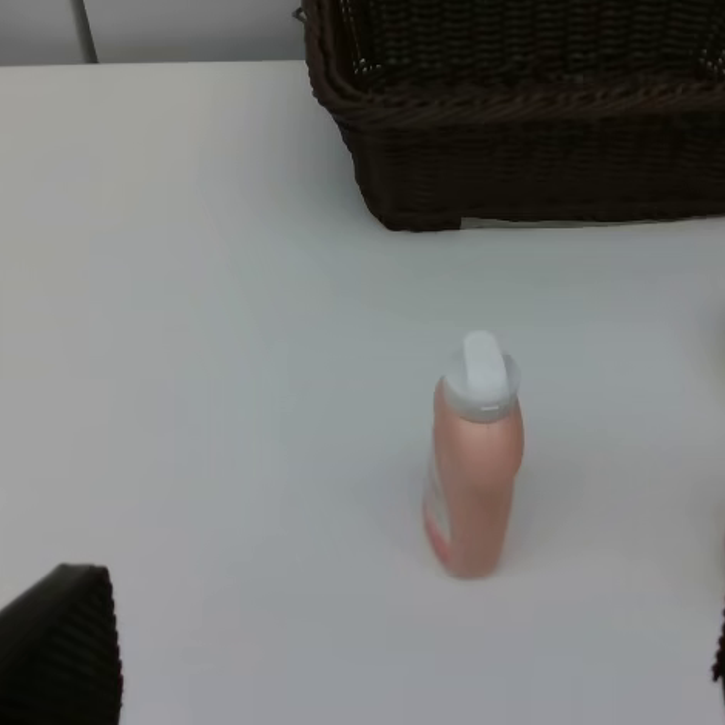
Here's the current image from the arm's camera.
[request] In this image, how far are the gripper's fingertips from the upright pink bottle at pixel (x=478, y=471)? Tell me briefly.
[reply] Looks like 8.7 in.
